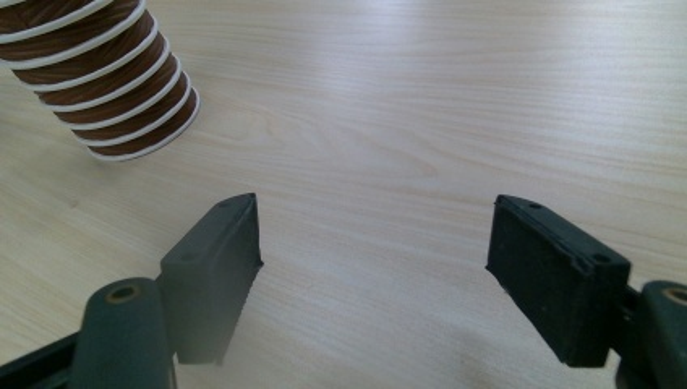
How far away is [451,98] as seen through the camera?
8.66 inches

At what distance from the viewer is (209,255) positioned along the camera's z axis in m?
0.07

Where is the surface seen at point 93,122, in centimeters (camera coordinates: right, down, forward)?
(-15.4, -4.5, 21.6)

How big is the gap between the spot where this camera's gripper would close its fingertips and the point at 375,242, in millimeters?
56

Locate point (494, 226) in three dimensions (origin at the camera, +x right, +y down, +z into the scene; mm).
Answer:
(43, 9, 99)

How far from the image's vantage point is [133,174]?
0.23 m

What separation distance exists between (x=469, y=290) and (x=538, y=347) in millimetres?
30

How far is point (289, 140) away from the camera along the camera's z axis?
222 millimetres

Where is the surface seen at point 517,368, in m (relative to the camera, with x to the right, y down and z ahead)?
(0.062, 0.062, 0.124)

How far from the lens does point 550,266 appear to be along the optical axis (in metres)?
0.08

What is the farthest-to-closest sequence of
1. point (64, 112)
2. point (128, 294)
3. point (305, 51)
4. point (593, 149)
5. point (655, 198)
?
point (305, 51), point (64, 112), point (593, 149), point (655, 198), point (128, 294)

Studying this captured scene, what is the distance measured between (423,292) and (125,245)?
160 millimetres

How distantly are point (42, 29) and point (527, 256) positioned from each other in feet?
0.77

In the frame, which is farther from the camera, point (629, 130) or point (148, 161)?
point (148, 161)

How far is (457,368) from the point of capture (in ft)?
0.42

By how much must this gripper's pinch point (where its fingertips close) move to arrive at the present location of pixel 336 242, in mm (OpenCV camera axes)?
(-12, 14, 57)

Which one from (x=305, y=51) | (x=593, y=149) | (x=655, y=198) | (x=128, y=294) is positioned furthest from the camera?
(x=305, y=51)

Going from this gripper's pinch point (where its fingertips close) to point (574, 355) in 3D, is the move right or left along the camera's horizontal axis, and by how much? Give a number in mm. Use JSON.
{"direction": "right", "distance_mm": 38}

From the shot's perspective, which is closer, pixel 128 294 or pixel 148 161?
pixel 128 294

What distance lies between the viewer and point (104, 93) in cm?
20.5

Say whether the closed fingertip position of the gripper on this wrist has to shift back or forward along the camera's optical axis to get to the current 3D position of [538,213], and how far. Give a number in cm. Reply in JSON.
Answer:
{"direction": "back", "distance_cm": 2.6}

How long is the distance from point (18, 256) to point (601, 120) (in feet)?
1.09

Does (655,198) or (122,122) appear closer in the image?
(655,198)

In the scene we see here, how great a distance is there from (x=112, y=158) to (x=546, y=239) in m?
0.26

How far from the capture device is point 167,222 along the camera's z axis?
0.20 metres

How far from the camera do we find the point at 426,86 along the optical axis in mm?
232

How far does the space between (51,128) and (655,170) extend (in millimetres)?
402
